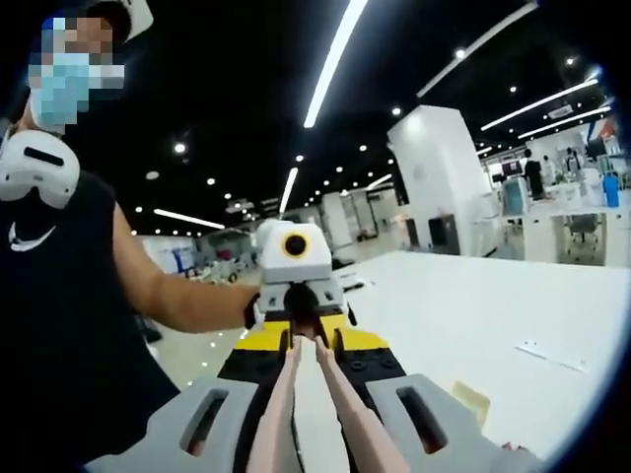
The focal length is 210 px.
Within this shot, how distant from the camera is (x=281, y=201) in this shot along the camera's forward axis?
5.878 meters

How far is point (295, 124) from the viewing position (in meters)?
2.880

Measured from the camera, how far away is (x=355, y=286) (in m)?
1.292

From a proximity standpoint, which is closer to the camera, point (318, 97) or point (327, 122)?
point (318, 97)

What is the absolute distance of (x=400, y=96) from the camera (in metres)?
2.393

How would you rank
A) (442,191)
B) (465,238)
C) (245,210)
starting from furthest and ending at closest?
1. (245,210)
2. (442,191)
3. (465,238)

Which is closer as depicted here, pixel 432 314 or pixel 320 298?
pixel 320 298

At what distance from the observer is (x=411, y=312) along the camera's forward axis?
2.455 feet

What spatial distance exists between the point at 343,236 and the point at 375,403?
5716mm

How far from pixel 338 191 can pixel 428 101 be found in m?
3.697

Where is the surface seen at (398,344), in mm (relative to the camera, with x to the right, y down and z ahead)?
(285, 348, 579)

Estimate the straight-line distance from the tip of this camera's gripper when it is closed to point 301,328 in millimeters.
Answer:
116

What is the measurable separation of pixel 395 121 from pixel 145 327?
609.5 centimetres

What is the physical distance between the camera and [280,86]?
6.431 feet

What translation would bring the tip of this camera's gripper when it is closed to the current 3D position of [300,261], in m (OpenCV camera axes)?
(-0.023, -0.030, 0.095)

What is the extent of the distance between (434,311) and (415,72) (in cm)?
284.0

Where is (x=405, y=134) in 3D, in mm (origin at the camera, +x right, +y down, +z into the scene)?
(1581, -1745, 2955)

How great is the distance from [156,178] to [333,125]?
3.370 metres

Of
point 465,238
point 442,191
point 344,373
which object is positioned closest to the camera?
point 344,373

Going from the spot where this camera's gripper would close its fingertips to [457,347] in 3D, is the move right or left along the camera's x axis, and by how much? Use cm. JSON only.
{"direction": "right", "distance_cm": 41.3}

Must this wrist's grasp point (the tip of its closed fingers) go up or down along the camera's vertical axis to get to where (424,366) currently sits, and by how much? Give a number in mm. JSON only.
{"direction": "down", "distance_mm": 294}

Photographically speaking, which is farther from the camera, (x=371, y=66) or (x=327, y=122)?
(x=327, y=122)

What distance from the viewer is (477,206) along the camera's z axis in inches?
88.04

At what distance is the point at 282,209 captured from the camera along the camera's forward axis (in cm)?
591.1

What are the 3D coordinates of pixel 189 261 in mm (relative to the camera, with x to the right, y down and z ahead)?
(-3982, 769, 5996)

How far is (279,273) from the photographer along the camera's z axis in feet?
0.735

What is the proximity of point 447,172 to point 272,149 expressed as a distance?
2.903 meters
